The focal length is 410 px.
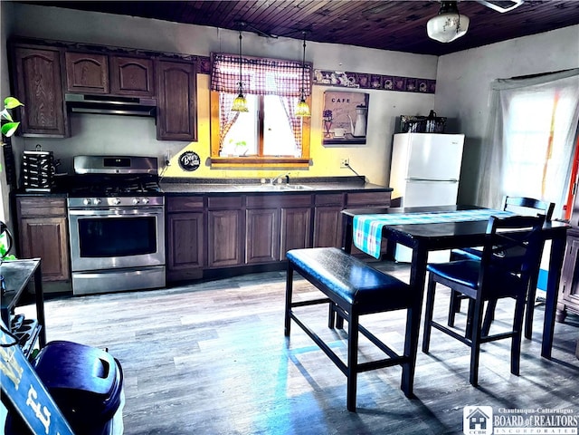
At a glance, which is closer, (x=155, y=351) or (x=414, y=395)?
(x=414, y=395)

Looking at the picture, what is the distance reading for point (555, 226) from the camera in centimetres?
252

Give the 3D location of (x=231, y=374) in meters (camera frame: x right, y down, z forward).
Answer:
(-0.34, 0.90, 2.34)

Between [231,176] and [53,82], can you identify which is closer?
[53,82]

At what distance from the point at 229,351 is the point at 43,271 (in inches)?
73.5

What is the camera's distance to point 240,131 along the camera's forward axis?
14.5 feet

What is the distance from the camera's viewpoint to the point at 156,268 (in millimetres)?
3674

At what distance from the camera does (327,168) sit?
484 centimetres

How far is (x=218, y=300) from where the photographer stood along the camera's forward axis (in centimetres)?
346

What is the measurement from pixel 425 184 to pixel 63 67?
368 centimetres

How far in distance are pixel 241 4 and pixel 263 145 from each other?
1525mm

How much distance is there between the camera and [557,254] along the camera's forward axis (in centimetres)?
252

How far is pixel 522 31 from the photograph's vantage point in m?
3.92

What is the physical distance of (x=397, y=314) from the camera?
3.23m

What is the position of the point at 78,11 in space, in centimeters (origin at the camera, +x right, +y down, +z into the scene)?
(-188, -183, 362)

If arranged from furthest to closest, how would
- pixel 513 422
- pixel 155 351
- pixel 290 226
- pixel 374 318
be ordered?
pixel 290 226 → pixel 374 318 → pixel 155 351 → pixel 513 422

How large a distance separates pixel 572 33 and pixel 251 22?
9.53 feet

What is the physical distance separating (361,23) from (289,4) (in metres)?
0.82

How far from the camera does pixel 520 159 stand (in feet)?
13.6

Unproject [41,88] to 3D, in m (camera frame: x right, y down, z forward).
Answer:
(-2.04, -1.06, 3.35)

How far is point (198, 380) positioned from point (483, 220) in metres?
1.97

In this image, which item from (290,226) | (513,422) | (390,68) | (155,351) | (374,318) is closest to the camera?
(513,422)

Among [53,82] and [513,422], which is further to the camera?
[53,82]
